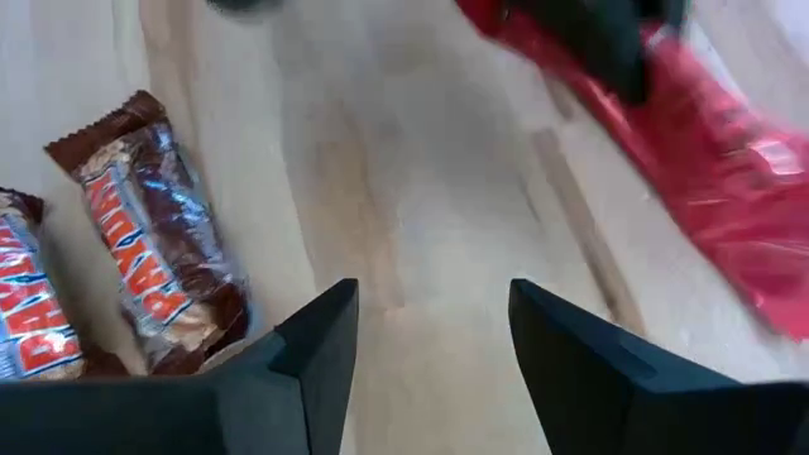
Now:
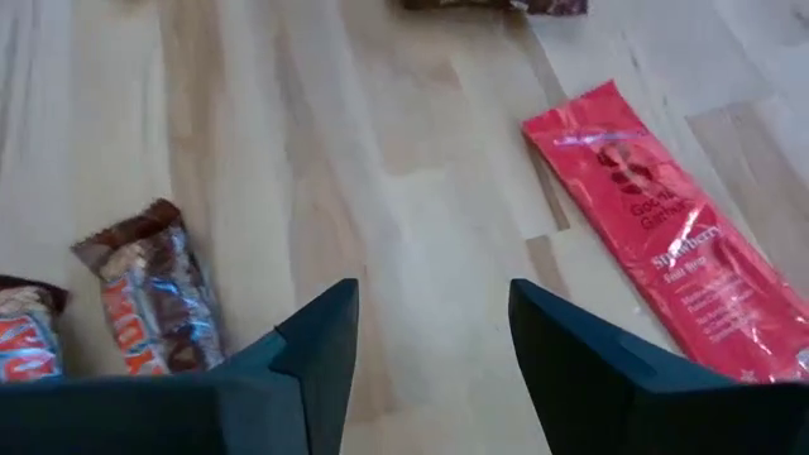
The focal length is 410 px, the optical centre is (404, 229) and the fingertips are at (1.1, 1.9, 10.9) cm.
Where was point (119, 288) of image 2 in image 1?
[102, 184]
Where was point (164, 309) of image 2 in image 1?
[154, 202]
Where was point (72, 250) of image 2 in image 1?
[46, 151]
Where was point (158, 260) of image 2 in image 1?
[143, 156]
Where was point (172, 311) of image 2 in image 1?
[162, 205]
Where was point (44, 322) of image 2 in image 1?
[19, 225]
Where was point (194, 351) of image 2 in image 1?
[188, 244]
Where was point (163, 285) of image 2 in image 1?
[151, 182]
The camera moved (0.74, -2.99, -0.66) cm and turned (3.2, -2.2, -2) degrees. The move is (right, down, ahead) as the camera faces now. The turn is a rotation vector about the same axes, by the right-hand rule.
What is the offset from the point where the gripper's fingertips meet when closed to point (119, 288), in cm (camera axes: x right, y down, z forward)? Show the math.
Match in image 1: (102, 184)
Lens distortion: small
With the camera's turn undone = (102, 184) rotated by (-3.2, 2.2, 2) degrees = (128, 198)
Parallax in y = 198 − 288 = -90 px
Pixels from centre = 198 − 229 = -31 px
Depth = (focal length × move down − pixels from centre × move ahead) / parallax = (410 × (-2.99) − (-31) × (-0.66)) / (-90) = (-1225.9 − 20.46) / (-90) = -1246.36 / (-90) = 13.8 cm
Right of the camera = (x − centre x) × depth / focal length = (119 − 404) × 13.8 / 410 = -9.6 cm
Down from the camera = (y − centre y) × depth / focal length = (288 − 229) × 13.8 / 410 = 2.0 cm
From the fingertips = (right, down, depth) − fingertips = (-9.6, 2.0, 13.8) − (1.1, 1.9, 10.9) = (-10.7, 0.1, 2.9) cm
Would closing now pinch that exact spot? no
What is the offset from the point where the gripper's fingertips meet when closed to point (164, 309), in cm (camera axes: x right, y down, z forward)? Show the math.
Match in image 1: (154, 202)
Lens distortion: small
With the camera's turn undone = (154, 202) rotated by (-3.2, 2.2, 2) degrees = (176, 217)
Parallax in y = 217 − 309 = -92 px
Pixels from centre = 217 − 229 = -12 px
Depth = (focal length × move down − pixels from centre × move ahead) / parallax = (410 × (-2.99) − (-12) × (-0.66)) / (-92) = (-1225.9 − 7.92) / (-92) = -1233.82 / (-92) = 13.4 cm
Right of the camera = (x − centre x) × depth / focal length = (164 − 404) × 13.4 / 410 = -7.8 cm
Down from the camera = (y − centre y) × depth / focal length = (309 − 229) × 13.4 / 410 = 2.6 cm
From the fingertips = (right, down, depth) − fingertips = (-7.8, 2.6, 13.4) − (1.1, 1.9, 10.9) = (-8.9, 0.7, 2.5) cm
Would closing now pinch that exact spot? no
